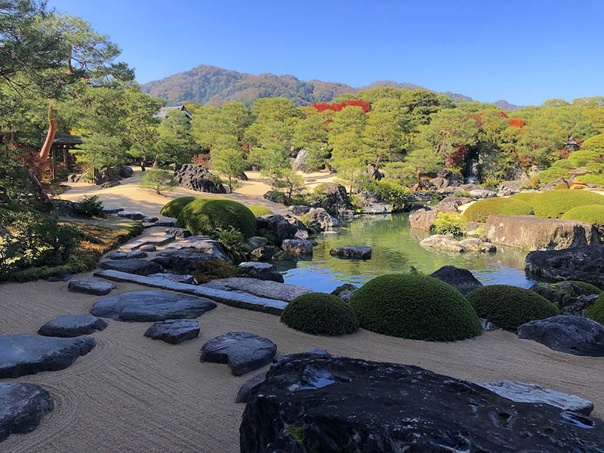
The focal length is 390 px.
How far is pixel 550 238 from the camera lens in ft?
41.1

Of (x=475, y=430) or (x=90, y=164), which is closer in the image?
(x=475, y=430)

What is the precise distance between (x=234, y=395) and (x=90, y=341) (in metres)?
1.78

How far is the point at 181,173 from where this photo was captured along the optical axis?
22.6m

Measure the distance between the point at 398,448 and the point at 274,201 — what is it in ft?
71.7

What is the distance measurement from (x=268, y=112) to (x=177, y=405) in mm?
40406

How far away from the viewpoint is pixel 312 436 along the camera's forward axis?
1.67 metres

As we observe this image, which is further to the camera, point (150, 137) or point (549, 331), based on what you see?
point (150, 137)

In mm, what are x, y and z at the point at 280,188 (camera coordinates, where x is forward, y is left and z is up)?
(24875, 1368, 2424)

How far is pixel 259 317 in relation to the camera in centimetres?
487

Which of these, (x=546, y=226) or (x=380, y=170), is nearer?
(x=546, y=226)

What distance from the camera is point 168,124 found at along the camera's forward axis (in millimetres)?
29688

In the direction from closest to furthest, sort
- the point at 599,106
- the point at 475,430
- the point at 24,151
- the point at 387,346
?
the point at 475,430, the point at 387,346, the point at 24,151, the point at 599,106

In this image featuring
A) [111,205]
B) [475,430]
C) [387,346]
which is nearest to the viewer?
[475,430]

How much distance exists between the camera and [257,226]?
13.9m

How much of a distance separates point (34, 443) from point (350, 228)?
54.2 ft

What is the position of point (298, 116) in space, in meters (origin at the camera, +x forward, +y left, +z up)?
(43.09, 0.37, 12.10)

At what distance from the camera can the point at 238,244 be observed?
36.4 feet

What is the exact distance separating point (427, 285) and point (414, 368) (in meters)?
2.38

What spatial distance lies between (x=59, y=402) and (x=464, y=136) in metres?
36.6

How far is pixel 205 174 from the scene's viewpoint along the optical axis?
74.5 feet

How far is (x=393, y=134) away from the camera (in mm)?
31312

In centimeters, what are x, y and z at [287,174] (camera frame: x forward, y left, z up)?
(2320, 87, 307)
